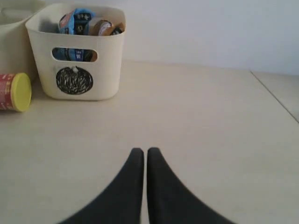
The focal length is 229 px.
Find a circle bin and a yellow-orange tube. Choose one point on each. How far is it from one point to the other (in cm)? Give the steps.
Circle bin: pixel (77, 53), depth ≈ 45.6 cm
Yellow-orange tube: pixel (14, 91), depth ≈ 39.5 cm
Offset in the image plane ≈ 11.8 cm
Depth offset = 45.6 − 39.5 = 6.1 cm
Straight-line distance = √(offset in the image plane² + depth offset²) = √(11.8² + 6.1²) = 13.3 cm
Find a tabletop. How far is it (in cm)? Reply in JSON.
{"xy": [277, 96], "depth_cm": 58.7}
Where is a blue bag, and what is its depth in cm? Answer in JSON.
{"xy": [77, 21], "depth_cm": 51.1}
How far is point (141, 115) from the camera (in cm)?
45.8
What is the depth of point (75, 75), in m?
0.440
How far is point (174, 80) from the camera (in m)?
0.610
